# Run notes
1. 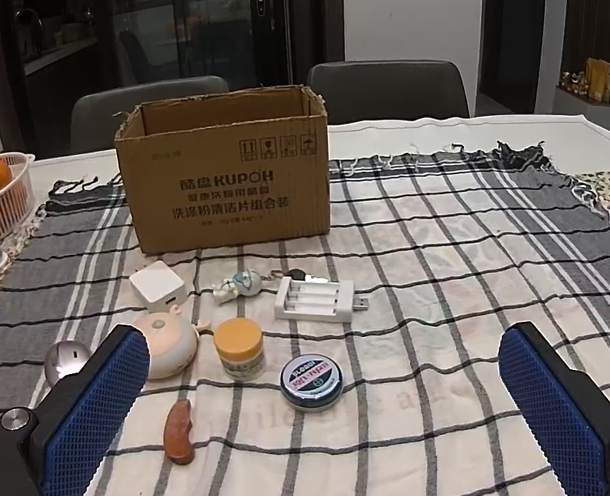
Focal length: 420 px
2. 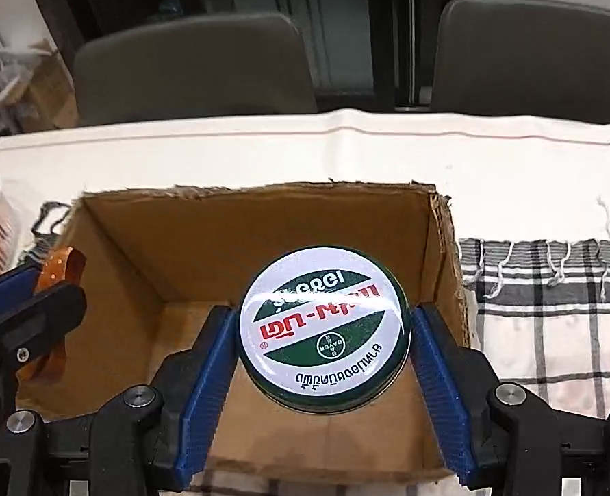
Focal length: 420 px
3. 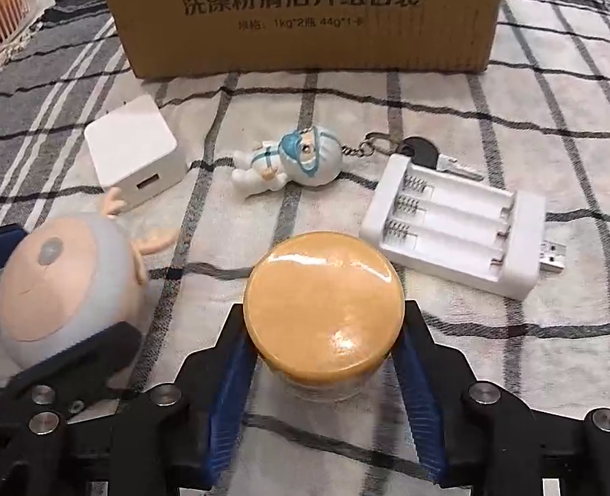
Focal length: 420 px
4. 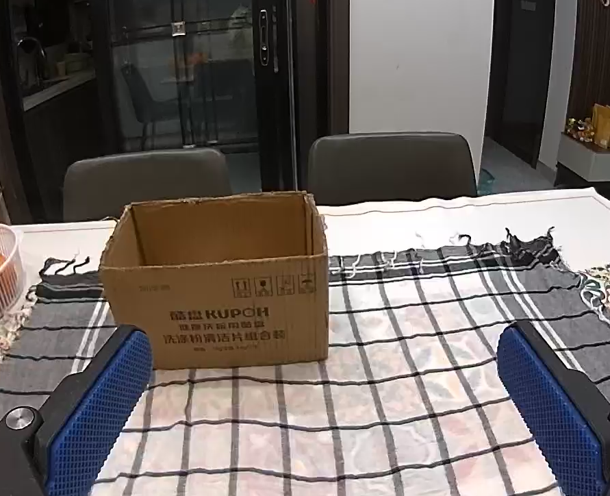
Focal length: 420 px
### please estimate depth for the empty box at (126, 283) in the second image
310 millimeters

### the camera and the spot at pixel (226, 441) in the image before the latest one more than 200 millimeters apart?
No

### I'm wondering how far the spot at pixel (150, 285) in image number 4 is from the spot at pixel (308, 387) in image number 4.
201 millimeters

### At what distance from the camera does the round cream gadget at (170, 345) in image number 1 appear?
345 millimeters

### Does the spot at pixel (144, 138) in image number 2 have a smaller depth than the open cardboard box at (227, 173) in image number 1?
No

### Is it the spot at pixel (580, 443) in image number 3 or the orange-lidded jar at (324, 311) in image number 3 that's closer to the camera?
The spot at pixel (580, 443) in image number 3

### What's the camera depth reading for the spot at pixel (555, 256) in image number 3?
162 millimeters

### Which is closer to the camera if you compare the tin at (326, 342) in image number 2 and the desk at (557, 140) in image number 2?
The tin

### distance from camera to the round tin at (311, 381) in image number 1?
322 millimeters

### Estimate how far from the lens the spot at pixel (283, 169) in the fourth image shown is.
1791 millimeters

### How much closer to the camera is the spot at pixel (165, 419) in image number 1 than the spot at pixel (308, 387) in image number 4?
137 millimeters

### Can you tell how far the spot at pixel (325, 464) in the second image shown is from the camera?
280 millimeters

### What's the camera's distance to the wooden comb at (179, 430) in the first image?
297 millimeters

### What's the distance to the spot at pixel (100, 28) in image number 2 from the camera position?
1520 millimeters

